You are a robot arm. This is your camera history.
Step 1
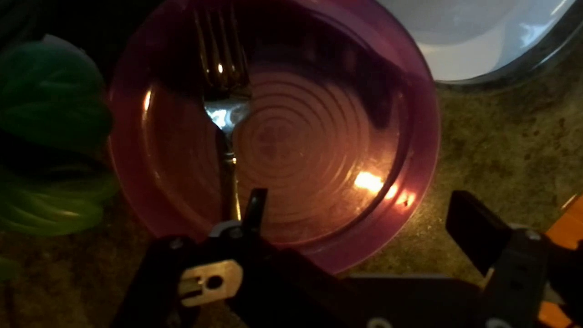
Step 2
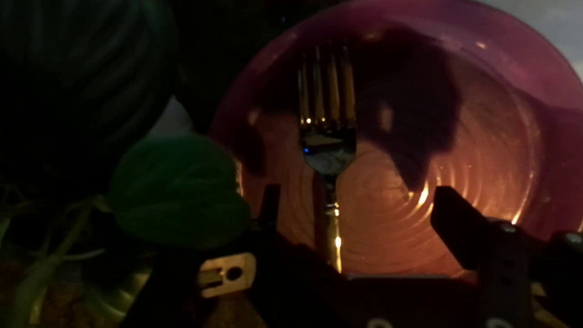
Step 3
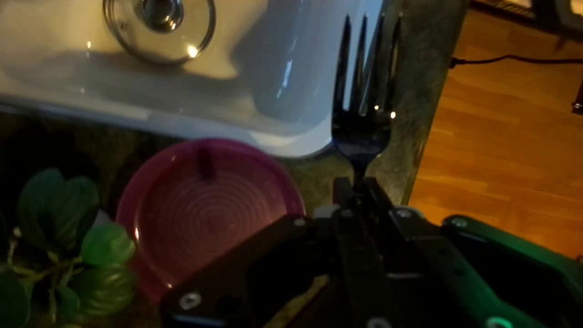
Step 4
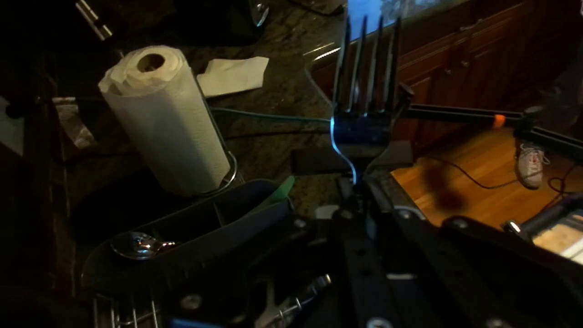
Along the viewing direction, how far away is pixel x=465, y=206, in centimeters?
From the viewpoint of this photo, pixel x=465, y=206 is 149.0 centimeters away.

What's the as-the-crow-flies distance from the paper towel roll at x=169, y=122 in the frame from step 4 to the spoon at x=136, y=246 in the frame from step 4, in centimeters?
The segment joining the paper towel roll at x=169, y=122 in the frame from step 4 and the spoon at x=136, y=246 in the frame from step 4 has a length of 18.7 centimeters.

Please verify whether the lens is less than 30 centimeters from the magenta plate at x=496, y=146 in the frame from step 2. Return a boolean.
true

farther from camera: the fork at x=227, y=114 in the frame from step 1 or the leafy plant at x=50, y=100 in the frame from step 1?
For the fork at x=227, y=114 in the frame from step 1 versus the leafy plant at x=50, y=100 in the frame from step 1, the deeper object is the fork.

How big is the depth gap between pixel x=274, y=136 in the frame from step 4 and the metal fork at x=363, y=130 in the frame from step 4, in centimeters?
Measured from the camera, pixel x=274, y=136 in the frame from step 4 sits behind the metal fork at x=363, y=130 in the frame from step 4 by 60.3 centimeters.

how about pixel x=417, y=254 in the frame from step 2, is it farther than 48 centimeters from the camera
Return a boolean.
false

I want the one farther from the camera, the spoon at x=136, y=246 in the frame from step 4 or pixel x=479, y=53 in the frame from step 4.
Between the spoon at x=136, y=246 in the frame from step 4 and pixel x=479, y=53 in the frame from step 4, the more distant from the lens is pixel x=479, y=53 in the frame from step 4.

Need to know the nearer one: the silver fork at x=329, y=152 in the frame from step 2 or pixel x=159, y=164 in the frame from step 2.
Measured from the camera, the closer of the silver fork at x=329, y=152 in the frame from step 2 and pixel x=159, y=164 in the frame from step 2 is pixel x=159, y=164 in the frame from step 2.

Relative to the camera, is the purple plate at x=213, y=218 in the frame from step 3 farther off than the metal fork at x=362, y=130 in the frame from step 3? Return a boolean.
true

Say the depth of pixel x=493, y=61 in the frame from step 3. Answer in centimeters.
The picture puts pixel x=493, y=61 in the frame from step 3 at a depth of 132.9 centimeters.

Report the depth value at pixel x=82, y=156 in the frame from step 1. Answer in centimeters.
The depth of pixel x=82, y=156 in the frame from step 1 is 13.0 centimeters.

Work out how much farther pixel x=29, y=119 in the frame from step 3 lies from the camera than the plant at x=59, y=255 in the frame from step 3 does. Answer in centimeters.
Relative to the plant at x=59, y=255 in the frame from step 3, pixel x=29, y=119 in the frame from step 3 is further back by 5.6 centimeters.

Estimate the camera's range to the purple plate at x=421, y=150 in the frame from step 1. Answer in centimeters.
The z-distance from the camera to the purple plate at x=421, y=150 in the frame from step 1 is 20.1 centimeters.

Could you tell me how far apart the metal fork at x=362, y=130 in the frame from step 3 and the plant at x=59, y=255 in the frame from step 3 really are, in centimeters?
The plant at x=59, y=255 in the frame from step 3 lies at a distance from the metal fork at x=362, y=130 in the frame from step 3 of about 24.2 centimeters.

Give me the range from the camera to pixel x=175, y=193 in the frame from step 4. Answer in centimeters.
In camera coordinates, pixel x=175, y=193 in the frame from step 4 has a depth of 68.7 centimeters.

